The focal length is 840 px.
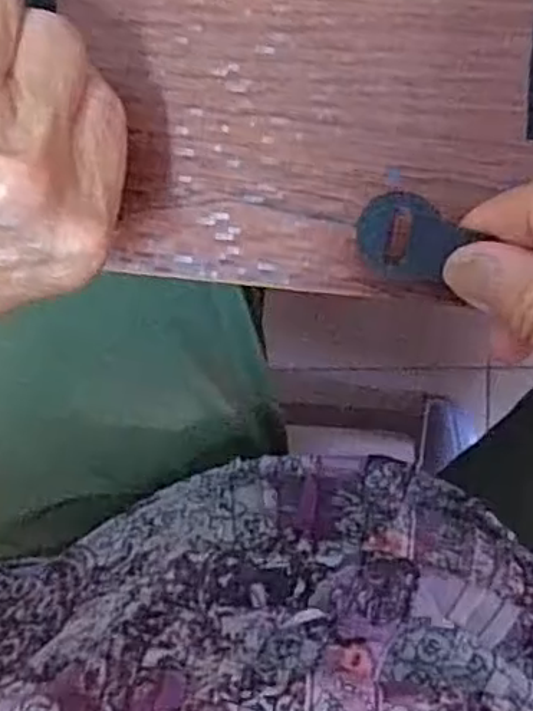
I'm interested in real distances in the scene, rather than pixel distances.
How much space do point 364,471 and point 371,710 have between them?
152 mm

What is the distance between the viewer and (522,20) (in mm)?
262

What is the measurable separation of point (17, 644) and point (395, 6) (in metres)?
0.266

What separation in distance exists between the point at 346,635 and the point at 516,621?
7.0cm

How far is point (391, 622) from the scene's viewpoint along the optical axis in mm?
274

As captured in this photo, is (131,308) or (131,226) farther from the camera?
(131,308)

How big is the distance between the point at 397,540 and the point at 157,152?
0.175m

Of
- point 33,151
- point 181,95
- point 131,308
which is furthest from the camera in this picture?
point 131,308

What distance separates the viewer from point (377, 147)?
0.894 feet

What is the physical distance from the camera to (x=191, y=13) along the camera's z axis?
272mm

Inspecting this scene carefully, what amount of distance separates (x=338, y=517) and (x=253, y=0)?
0.638 ft

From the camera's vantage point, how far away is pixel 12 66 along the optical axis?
0.214m

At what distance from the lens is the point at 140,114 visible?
272 millimetres

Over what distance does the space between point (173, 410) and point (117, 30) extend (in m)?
0.180

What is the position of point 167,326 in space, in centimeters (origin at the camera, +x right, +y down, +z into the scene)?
(-4.5, -1.3, 39.7)

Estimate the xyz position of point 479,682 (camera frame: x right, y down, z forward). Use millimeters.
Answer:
(71, 109, 270)

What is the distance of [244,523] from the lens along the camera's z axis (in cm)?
33.4

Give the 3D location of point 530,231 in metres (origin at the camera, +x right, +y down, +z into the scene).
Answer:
(0.073, -0.034, 0.224)

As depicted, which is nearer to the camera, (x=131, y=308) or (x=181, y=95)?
(x=181, y=95)

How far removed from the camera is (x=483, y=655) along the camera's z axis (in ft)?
0.895

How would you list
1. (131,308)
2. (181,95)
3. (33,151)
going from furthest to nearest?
(131,308), (181,95), (33,151)

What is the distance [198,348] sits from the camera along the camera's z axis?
1.321 feet
